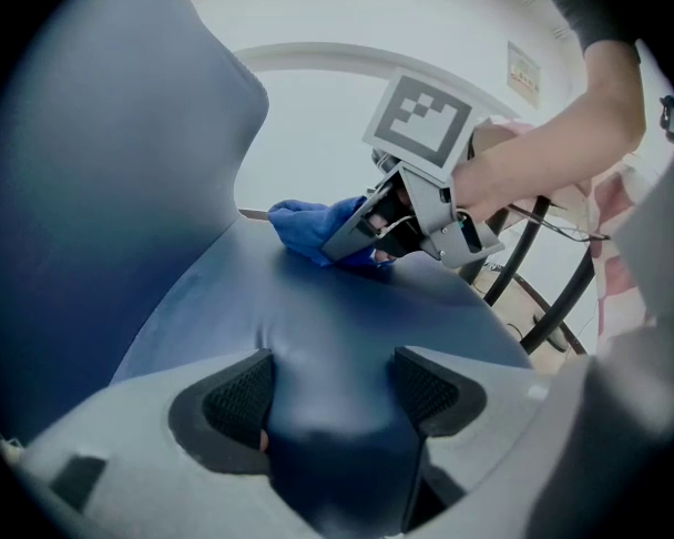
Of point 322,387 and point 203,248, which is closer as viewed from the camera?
point 322,387

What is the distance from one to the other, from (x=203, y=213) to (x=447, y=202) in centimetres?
25.2

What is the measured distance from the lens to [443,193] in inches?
3.90

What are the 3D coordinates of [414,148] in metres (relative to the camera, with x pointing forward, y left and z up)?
(0.090, -0.051, 0.080)

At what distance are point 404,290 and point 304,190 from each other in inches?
54.23

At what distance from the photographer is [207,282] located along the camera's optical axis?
138mm

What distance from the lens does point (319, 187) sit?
1301 millimetres

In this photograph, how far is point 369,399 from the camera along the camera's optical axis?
0.09 m

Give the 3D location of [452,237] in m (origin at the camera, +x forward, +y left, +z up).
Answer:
(0.124, -0.098, 0.027)

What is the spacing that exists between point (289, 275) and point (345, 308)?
68 millimetres

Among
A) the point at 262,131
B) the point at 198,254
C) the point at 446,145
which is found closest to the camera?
the point at 446,145

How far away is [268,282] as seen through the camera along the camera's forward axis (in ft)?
0.52

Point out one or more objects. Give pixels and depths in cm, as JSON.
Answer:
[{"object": "seat fabric", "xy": [336, 356], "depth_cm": 10.8}, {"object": "cloth", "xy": [314, 227], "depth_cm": 17.3}]

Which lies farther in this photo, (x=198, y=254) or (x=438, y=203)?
(x=198, y=254)

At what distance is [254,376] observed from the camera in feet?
0.20

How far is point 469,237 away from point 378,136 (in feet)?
0.39

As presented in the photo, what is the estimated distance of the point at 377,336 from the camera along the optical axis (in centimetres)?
12.6

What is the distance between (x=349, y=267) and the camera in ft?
0.67
